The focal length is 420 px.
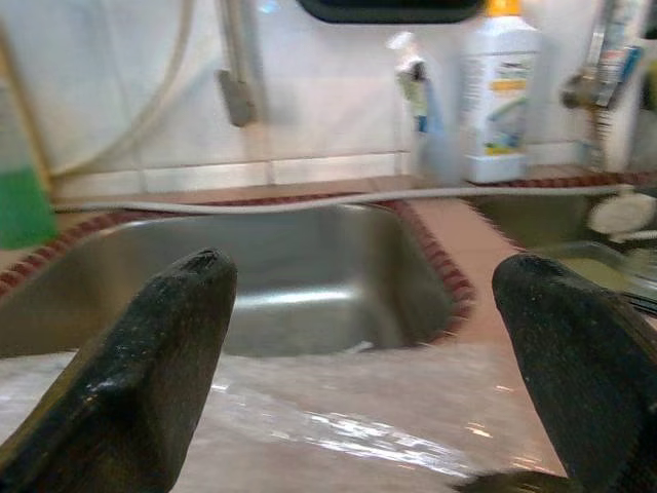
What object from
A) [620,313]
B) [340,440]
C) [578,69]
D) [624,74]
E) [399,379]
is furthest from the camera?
[578,69]

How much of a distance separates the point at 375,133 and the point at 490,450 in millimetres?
493

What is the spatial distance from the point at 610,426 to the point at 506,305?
0.122 feet

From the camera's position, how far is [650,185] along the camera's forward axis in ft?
1.831

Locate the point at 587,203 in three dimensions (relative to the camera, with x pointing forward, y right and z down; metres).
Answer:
(0.560, 0.351, -0.051)

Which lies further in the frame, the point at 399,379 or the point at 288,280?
the point at 288,280

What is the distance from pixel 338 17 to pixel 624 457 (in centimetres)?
56.4

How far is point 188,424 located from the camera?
0.076 meters

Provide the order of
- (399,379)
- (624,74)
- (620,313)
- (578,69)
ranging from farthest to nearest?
(578,69) → (624,74) → (399,379) → (620,313)

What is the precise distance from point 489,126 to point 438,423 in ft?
1.435

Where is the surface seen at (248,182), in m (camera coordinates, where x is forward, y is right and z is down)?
(0.618, -0.119, -0.088)

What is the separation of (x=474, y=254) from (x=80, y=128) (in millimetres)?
542

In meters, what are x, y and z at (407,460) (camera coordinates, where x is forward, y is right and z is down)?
(0.172, 0.032, 0.091)

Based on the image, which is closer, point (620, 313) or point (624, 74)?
point (620, 313)

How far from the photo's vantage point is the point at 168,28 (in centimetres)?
53.1

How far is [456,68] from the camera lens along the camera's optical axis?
57.3 cm

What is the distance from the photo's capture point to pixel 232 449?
0.178 m

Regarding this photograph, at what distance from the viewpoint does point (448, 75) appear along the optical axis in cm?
57.7

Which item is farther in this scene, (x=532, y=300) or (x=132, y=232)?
(x=132, y=232)

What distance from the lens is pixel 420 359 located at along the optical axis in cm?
22.8

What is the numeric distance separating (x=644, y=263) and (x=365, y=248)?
0.297m

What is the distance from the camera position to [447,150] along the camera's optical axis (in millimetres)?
508

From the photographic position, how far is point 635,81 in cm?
52.2
